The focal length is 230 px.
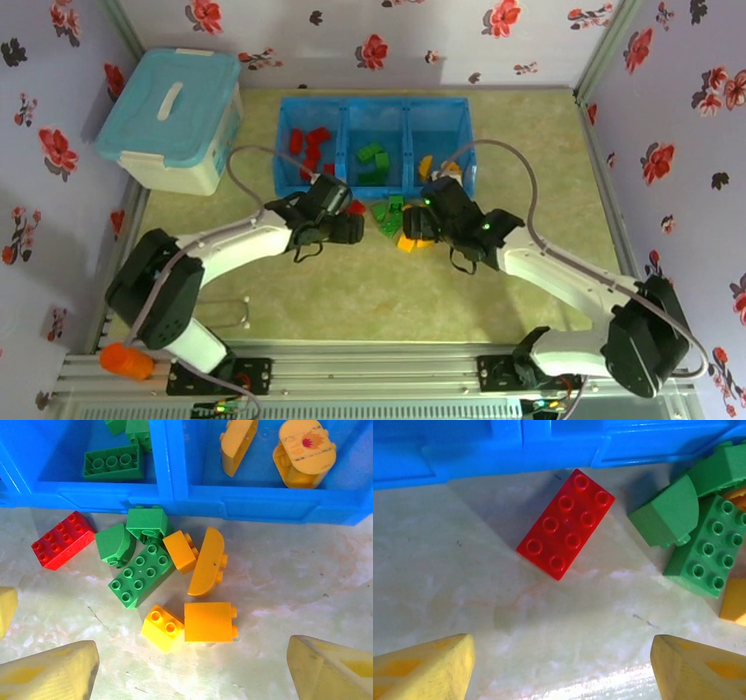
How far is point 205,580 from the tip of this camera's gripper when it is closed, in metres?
0.103

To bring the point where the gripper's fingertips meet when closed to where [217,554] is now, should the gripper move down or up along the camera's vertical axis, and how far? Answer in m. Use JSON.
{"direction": "up", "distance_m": 0.041}

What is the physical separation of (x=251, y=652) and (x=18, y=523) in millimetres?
307

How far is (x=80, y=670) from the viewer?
8.1cm

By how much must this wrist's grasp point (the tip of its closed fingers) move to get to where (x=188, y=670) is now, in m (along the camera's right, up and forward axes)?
(-0.001, -0.065, 0.115)

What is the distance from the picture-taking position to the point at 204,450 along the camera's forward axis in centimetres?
24.0

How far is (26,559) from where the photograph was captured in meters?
0.265

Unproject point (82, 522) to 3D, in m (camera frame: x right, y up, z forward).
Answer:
(-0.113, 0.041, 0.242)

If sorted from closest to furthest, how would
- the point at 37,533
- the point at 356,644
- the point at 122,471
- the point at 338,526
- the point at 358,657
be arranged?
the point at 358,657, the point at 356,644, the point at 338,526, the point at 122,471, the point at 37,533

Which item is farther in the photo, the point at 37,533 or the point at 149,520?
the point at 37,533

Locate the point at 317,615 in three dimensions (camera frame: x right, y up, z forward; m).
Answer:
(0.116, -0.050, 0.202)

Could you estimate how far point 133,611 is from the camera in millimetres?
229

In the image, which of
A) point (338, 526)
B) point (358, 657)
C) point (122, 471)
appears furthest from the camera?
point (122, 471)

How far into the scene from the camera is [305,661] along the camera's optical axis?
0.261 ft

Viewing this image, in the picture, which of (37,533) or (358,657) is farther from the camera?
(37,533)

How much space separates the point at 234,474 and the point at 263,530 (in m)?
0.070

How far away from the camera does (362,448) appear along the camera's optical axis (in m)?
0.170

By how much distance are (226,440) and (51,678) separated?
229 millimetres

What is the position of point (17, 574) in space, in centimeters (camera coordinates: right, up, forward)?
(-19.9, -1.6, 26.2)

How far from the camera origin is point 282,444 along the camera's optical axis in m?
0.211

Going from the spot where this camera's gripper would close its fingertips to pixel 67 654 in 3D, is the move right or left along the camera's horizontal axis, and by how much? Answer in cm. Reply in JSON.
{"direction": "left", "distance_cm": 4.3}

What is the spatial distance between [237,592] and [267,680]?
0.263 ft

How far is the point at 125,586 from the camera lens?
0.217 meters

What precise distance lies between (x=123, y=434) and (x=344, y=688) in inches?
12.48

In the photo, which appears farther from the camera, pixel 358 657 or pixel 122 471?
pixel 122 471

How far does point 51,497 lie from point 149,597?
13.5 cm

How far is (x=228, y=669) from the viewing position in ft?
0.664
